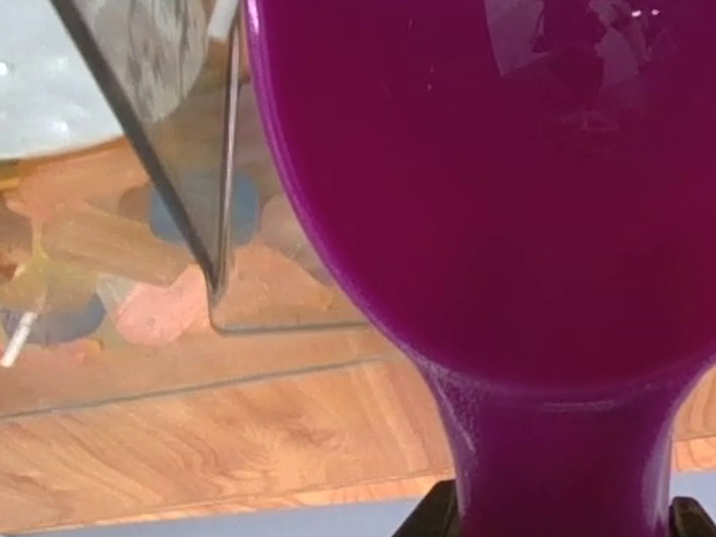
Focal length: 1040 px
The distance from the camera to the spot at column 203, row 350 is 31.3cm.
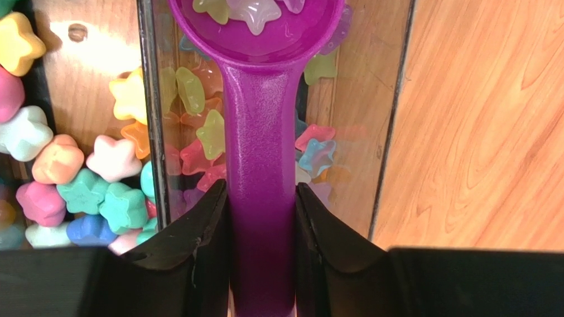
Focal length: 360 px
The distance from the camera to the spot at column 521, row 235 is 24.6cm.
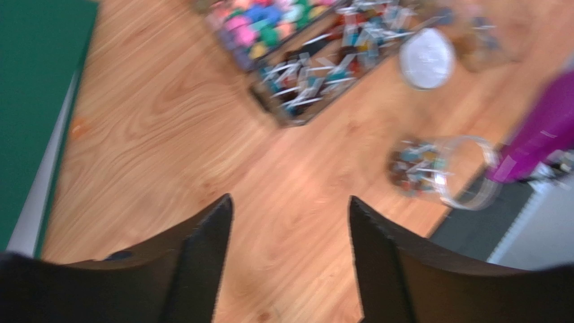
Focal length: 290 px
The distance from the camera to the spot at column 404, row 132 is 41.1cm.
